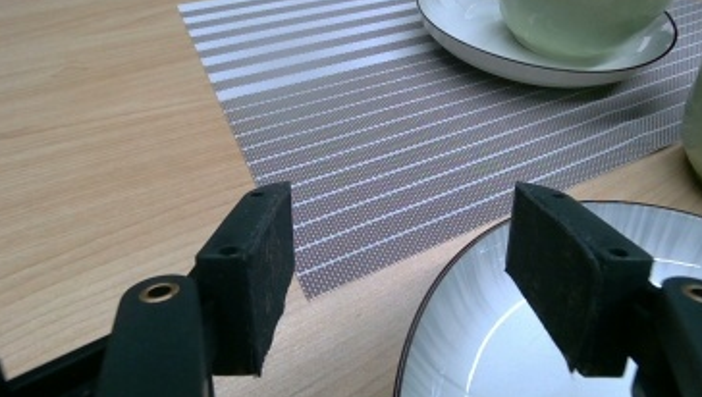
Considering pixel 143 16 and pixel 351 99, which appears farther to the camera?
pixel 143 16

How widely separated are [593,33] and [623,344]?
253 mm

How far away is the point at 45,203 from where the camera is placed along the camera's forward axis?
21.0 cm

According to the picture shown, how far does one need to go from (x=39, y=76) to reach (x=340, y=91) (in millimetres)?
202

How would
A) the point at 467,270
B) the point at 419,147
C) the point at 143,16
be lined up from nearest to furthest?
the point at 467,270
the point at 419,147
the point at 143,16

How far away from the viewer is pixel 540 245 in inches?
3.45

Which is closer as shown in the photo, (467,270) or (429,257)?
(467,270)

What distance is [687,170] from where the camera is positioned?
0.767 feet

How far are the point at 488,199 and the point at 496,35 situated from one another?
0.17m

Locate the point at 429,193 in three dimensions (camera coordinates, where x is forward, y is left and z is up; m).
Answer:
(0.220, -0.041, 0.003)

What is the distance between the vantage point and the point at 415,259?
0.19 metres

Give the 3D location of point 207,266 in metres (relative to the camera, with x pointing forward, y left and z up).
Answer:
(0.070, 0.024, -0.011)

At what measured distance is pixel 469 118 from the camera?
0.859 feet

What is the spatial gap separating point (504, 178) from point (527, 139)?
4.0cm

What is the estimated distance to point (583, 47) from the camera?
271 millimetres

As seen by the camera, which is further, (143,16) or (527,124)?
(143,16)

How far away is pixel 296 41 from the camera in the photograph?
319 millimetres

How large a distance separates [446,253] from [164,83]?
0.21m

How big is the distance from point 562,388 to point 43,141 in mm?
285

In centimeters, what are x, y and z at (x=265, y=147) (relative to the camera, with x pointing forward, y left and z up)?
(24.0, 4.9, 2.9)

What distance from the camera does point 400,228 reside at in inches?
8.04

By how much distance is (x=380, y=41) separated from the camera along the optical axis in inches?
12.68

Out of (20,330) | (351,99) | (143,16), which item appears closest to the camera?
(20,330)
